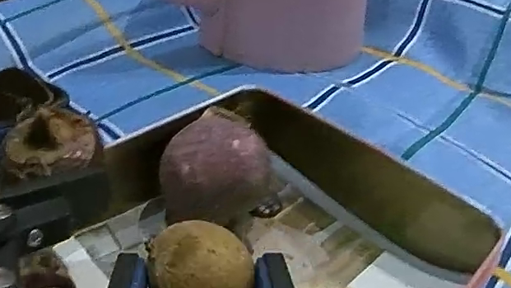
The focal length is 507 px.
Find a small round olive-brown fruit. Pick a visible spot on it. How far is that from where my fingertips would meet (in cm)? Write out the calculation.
Where the fingertips would meet: at (199, 277), depth ~ 12.9 cm
Small round olive-brown fruit: at (199, 286), depth ~ 10.8 cm
Ahead = object depth - fingertip depth = 10.8 - 12.9 = -2.1 cm
Right of the fingertips ~ 0.0 cm
Down from the fingertips ~ -0.4 cm
Straight-line distance = sqrt(ahead**2 + right**2 + down**2) = sqrt((-2.1)**2 + 0.0**2 + (-0.4)**2) = 2.1 cm
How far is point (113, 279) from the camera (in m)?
0.106
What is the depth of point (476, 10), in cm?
36.4
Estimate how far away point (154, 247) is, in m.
0.120
